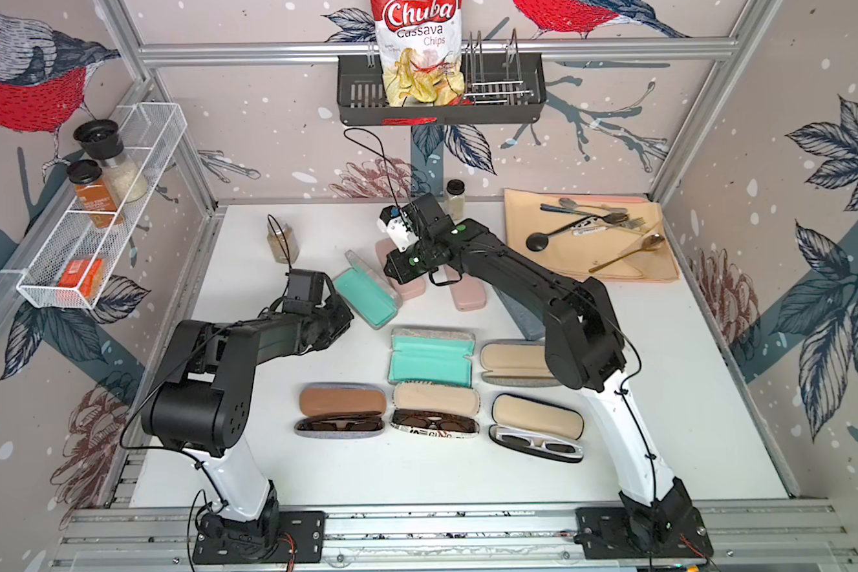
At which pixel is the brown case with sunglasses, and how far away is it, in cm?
(333, 409), 89.4 cm
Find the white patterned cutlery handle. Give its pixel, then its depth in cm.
(589, 225), 115.9 cm
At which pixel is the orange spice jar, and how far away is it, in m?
(92, 194), 0.711 m
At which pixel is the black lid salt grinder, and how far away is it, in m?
(99, 139), 0.728 m
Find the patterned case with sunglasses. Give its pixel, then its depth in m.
(436, 409), 0.864 m
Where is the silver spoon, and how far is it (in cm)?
(564, 202), 120.9 cm
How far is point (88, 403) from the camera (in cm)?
82.2
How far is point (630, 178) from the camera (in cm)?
124.0
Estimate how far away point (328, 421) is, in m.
0.855
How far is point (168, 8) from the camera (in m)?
0.898
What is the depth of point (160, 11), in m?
0.904
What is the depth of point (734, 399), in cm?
90.1
